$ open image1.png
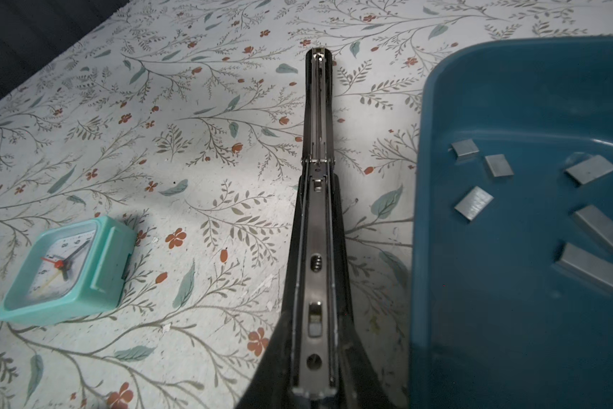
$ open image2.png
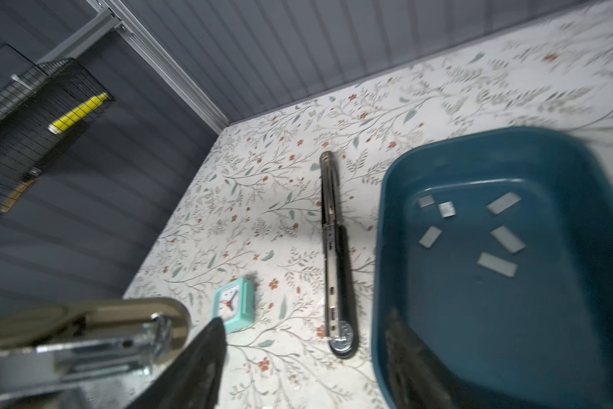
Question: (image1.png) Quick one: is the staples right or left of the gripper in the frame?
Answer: right

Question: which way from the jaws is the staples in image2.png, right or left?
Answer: right

